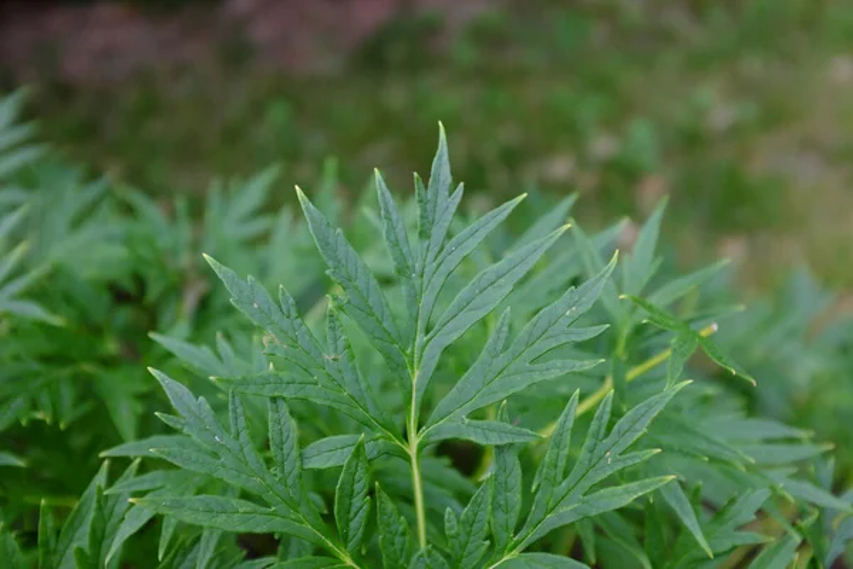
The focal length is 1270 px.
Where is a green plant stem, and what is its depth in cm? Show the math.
Location: (629, 379)
Opposite edges: (539, 433), (715, 323)
Size in the image = √((715 - 539)² + (433 - 323)²) = 208 px
True size ≈ 8.6 cm
Depth = focal length · true size / size in the image = 1270 · 8.6 / 208 = 52.5 cm
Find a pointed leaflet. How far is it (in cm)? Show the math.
Location: (357, 289)
Opposite edges: (297, 188), (407, 376)
Size in the image = √((407 - 297)² + (376 - 188)²) = 218 px
True size ≈ 7.9 cm
Depth = focal length · true size / size in the image = 1270 · 7.9 / 218 = 46.0 cm
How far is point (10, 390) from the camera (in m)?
0.535
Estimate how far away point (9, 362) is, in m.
0.555
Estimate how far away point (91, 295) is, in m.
0.623
